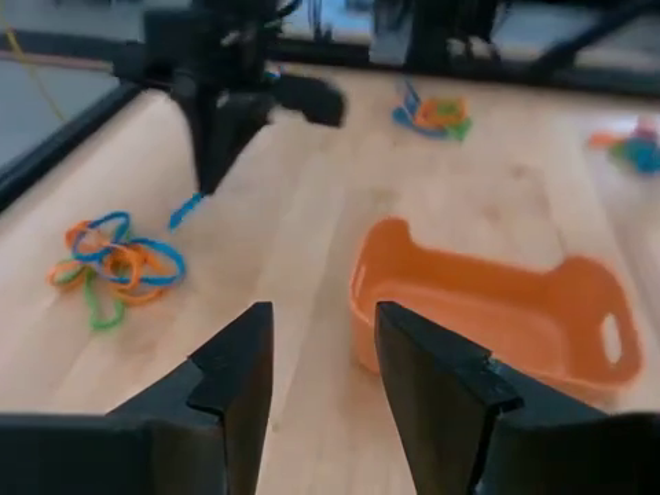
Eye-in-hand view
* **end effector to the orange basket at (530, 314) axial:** 7 in
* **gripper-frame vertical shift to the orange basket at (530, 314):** Down 4 in
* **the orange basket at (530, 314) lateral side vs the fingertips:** Right
